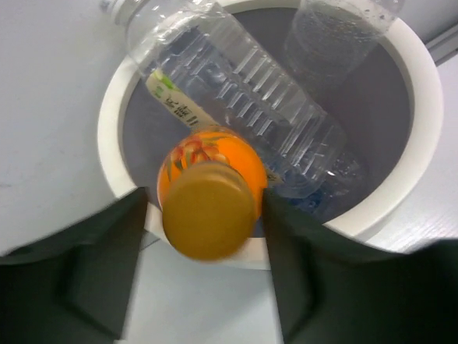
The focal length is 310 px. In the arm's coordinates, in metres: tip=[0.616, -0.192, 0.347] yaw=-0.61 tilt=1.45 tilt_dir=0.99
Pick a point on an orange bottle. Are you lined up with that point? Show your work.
Orange bottle: at (211, 179)
Spot straight below the gripper: (201, 195)
Error right in the picture: about 0.011 m
Error up in the picture: about -0.006 m (as if seen from straight overhead; perspective puts the point's pixel above the landing spot)
Picture right, in the arm's axes = (cos(yaw), sin(yaw)) = (cos(-0.61), sin(-0.61)) = (0.820, -0.573)
Picture up, in the arm's axes = (-sin(yaw), cos(yaw)) = (0.573, 0.820)
Move = error right * picture right + error up * picture up = 0.011 * (0.820, -0.573) + (-0.006) * (0.573, 0.820) = (0.006, -0.011) m
Goal = tip + move = (0.616, -0.192) + (0.006, -0.011) = (0.622, -0.203) m
Distance to move = sqrt(0.006^2 + (-0.011)^2) = 0.013 m
Lined up (within 0.02 m)? 0.013 < 0.02, so yes
